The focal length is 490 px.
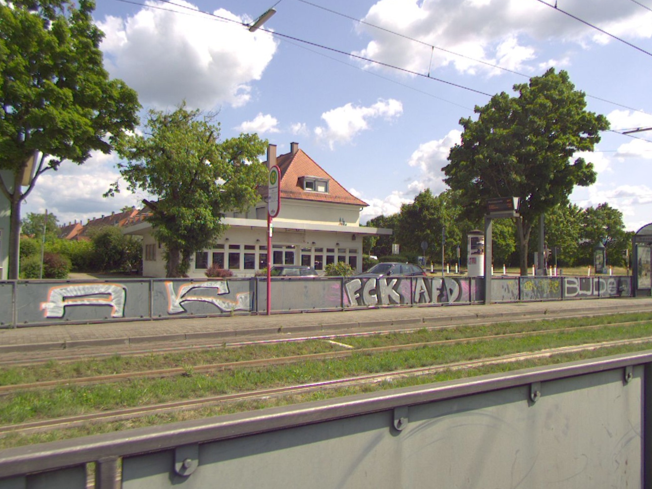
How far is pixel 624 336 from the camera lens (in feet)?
32.7

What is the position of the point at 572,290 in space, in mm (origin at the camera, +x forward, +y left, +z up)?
(19675, -9531, -1698)

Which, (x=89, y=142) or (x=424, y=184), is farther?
(x=424, y=184)

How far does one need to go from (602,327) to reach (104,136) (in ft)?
59.1

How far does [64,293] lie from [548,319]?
11.3 metres

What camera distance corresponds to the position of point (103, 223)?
124 feet

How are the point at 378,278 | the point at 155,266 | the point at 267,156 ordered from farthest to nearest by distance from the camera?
the point at 267,156 > the point at 155,266 > the point at 378,278

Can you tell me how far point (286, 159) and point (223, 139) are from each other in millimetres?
18638

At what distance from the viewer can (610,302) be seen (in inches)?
682

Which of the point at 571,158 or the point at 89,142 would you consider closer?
the point at 89,142

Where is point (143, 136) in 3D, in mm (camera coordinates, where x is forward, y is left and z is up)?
(23648, 9089, 5144)

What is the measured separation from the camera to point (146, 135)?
23.8m

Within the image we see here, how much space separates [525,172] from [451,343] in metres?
25.6

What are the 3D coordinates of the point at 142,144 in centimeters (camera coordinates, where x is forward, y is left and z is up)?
(2151, 830, 435)

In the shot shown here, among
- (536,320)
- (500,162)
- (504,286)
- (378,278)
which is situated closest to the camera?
(536,320)

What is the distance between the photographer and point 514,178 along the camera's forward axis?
32948 mm

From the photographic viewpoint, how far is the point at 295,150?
45261 millimetres

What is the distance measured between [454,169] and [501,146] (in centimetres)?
360

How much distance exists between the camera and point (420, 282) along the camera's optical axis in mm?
15022

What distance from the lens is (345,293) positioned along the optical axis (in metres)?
13.4

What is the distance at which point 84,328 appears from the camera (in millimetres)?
8852

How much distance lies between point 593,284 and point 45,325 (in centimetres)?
2004

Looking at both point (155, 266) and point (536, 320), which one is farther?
point (155, 266)
